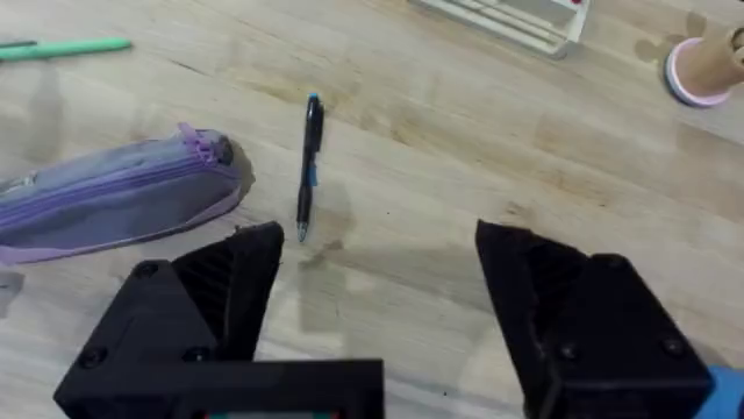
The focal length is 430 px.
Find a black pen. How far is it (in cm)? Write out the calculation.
Location: (308, 164)
Opposite edges: (303, 241), (317, 94)
Apparent size = √((317 − 303)² + (241 − 94)²) = 148 px
Real size ≈ 14.7 cm
Distance = focal length × real size / apparent size = 430 × 14.7 / 148 = 42.7 cm
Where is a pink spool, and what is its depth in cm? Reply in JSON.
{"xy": [698, 68], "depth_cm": 45.7}
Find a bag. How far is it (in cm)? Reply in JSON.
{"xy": [117, 198], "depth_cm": 31.3}
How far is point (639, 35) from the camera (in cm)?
49.3
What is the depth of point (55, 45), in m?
0.40
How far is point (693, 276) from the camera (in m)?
0.46
